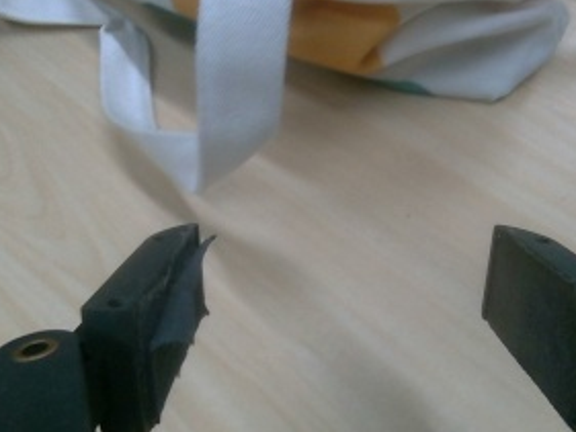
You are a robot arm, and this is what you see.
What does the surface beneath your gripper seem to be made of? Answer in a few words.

Light wood or wood-effect laminate

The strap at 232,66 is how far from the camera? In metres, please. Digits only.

0.127

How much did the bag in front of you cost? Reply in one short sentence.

I can't tell its price from the photo.

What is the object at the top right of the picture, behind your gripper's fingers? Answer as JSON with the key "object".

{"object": "fabric bag"}

